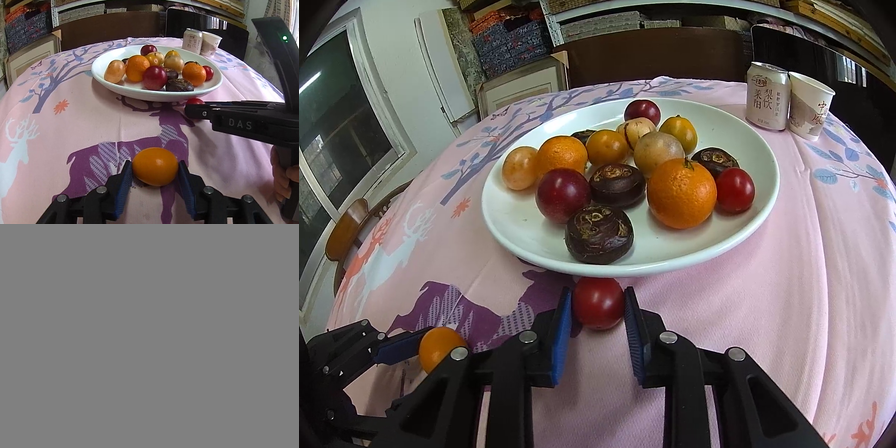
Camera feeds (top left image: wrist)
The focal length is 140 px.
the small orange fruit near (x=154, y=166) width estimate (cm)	3.8
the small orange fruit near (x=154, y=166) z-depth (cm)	10.1
